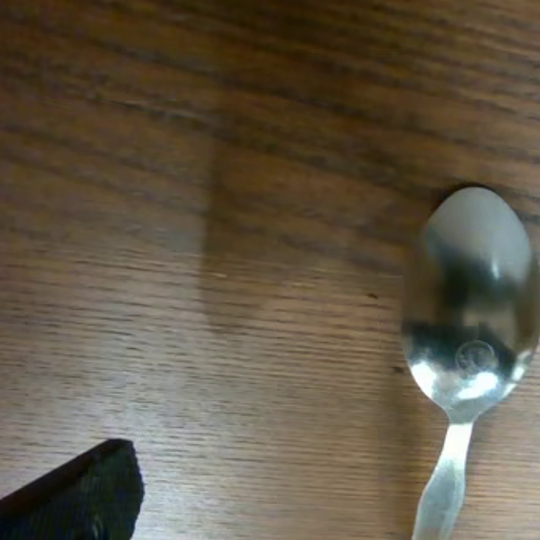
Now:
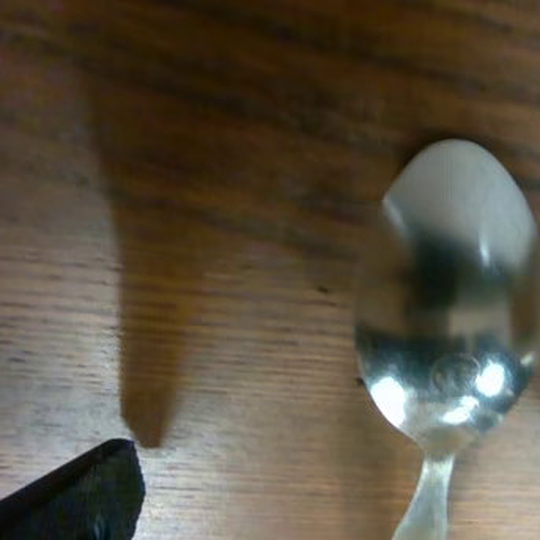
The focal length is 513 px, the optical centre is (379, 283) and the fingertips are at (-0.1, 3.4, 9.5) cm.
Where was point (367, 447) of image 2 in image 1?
[400, 425]
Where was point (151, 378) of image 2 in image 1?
[232, 364]
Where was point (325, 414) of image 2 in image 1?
[368, 396]
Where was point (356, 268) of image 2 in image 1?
[401, 279]
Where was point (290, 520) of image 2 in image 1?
[334, 490]
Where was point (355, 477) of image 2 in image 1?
[389, 452]
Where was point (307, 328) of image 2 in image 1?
[359, 325]
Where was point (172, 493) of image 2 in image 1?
[238, 464]
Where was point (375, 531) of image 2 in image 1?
[403, 502]
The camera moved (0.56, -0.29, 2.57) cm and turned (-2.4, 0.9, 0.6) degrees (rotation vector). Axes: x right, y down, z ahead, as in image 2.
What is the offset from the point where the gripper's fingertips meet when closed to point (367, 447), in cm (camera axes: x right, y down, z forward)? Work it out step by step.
Match in image 1: (400, 425)
Lens distortion: small
Without the rotation = (400, 425) rotated by (2.4, -0.9, -0.6) degrees = (393, 402)
Shift in y = 402 - 447 = -45 px
Pixels from centre = 402 - 283 = 119 px
Depth = (focal length * move down - pixels from centre * move ahead) / shift = (513 * (-0.29) - 119 * 2.57) / (-45) = (-148.77 - 305.83) / (-45) = -454.6 / (-45) = 10.1 cm
Right of the camera = (x - centre x) * depth / focal length = (367 - 379) * 10.1 / 513 = -0.2 cm
Down from the camera = (y - centre y) * depth / focal length = (447 - 283) * 10.1 / 513 = 3.2 cm
From the fingertips = (right, down, depth) - fingertips = (-0.2, 3.2, 10.1) - (-0.1, 3.4, 9.5) = (-0.1, -0.2, 0.6) cm
Between the fingers? maybe
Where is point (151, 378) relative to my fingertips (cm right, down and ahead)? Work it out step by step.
Match in image 1: (232, 364)
Lens distortion: small
Without the rotation = (232, 364) rotated by (2.4, -0.9, -0.6) degrees = (225, 344)
Shift in x = 225 - 151 = 74 px
Pixels from centre = 225 - 379 = -154 px
Depth = (focal length * move right - pixels from centre * move ahead) / shift = (513 * 0.56 - (-154) * 2.57) / 74 = (287.28 - (-395.78)) / 74 = 683.06 / 74 = 9.2 cm
Right of the camera = (x - centre x) * depth / focal length = (151 - 379) * 9.2 / 513 = -4.1 cm
Down from the camera = (y - centre y) * depth / focal length = (378 - 283) * 9.2 / 513 = 1.7 cm
From the fingertips = (right, down, depth) - fingertips = (-4.1, 1.7, 9.2) - (-0.1, 3.4, 9.5) = (-4.0, -1.7, -0.3) cm
Between the fingers? maybe
